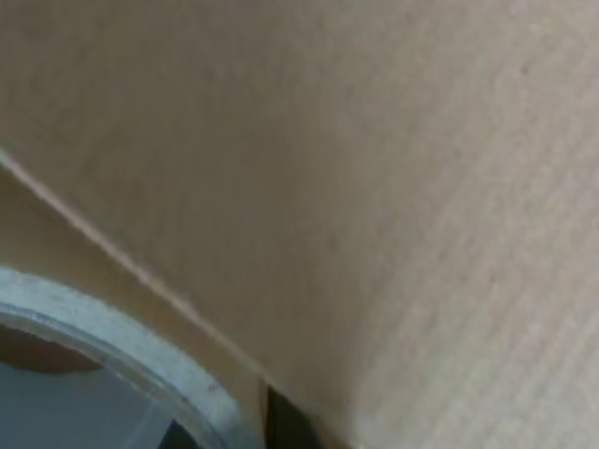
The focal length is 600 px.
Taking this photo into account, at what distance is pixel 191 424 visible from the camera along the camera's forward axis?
7.7cm

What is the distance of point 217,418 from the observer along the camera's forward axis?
78 mm

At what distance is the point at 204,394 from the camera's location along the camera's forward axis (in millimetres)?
76

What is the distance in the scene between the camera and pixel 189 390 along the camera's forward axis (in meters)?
0.075
